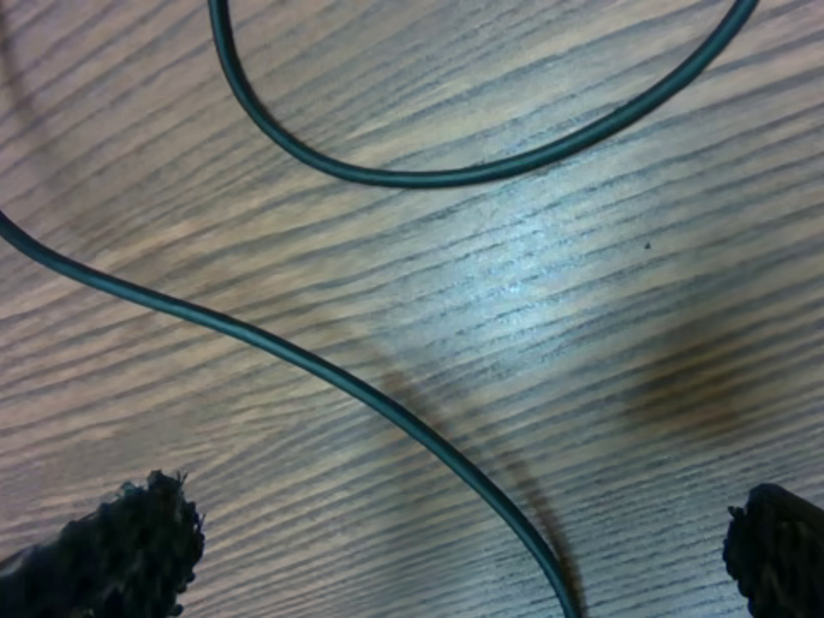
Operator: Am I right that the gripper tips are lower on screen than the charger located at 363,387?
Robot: yes
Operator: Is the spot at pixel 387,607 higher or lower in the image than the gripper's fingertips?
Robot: lower
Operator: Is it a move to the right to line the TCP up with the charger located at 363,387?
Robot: no
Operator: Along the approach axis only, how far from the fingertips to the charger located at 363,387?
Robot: 4.6 cm
